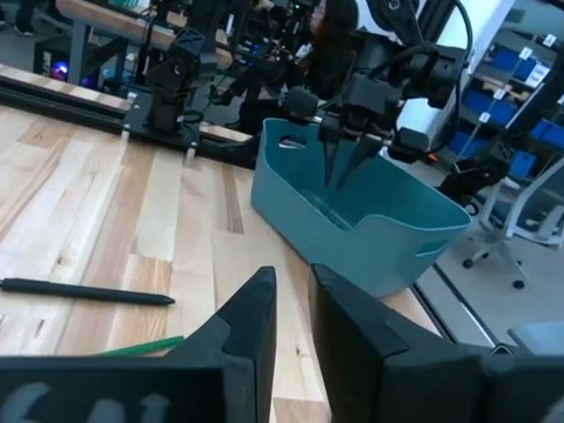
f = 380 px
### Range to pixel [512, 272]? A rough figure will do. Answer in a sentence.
Along the camera's viewing axis, pixel [512, 272] is 3129 mm out.

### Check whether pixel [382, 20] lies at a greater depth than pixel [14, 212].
yes

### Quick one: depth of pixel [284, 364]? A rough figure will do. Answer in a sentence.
The range from the camera to pixel [284, 364] is 333 mm.

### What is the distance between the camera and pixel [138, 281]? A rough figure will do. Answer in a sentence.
The z-distance from the camera to pixel [138, 281] is 351 mm.

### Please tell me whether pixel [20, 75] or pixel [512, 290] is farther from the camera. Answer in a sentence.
Of pixel [20, 75] and pixel [512, 290], the one farther from the camera is pixel [512, 290].

